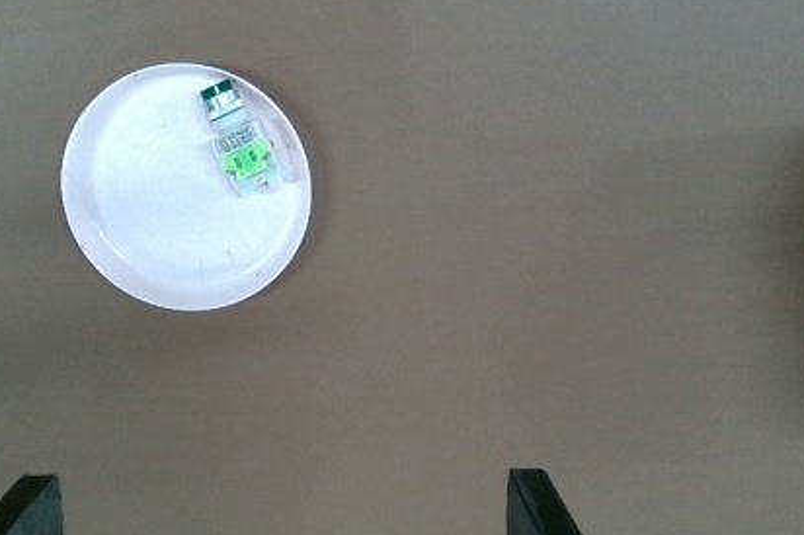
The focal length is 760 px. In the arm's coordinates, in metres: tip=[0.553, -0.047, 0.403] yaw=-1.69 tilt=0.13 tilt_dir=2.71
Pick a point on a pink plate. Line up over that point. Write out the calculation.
Pink plate: pixel (147, 225)
Spot straight below the gripper: (346, 167)
Gap right in the picture: about -0.152 m
Gap up in the picture: about -0.042 m
Picture right, in the arm's axes = (cos(yaw), sin(yaw)) = (cos(-1.69), sin(-1.69)) = (-0.119, -0.993)
Picture up, in the arm's axes = (-sin(yaw), cos(yaw)) = (0.993, -0.119)
Move = gap right * picture right + gap up * picture up = -0.152 * (-0.119, -0.993) + (-0.042) * (0.993, -0.119) = (-0.024, 0.156) m
New position = tip + move = (0.553, -0.047) + (-0.024, 0.156) = (0.529, 0.109) m
Distance to move = sqrt((-0.024)^2 + 0.156^2) = 0.158 m
Lined up to begin with (within 0.02 m)? 0.158 >= 0.02, so no
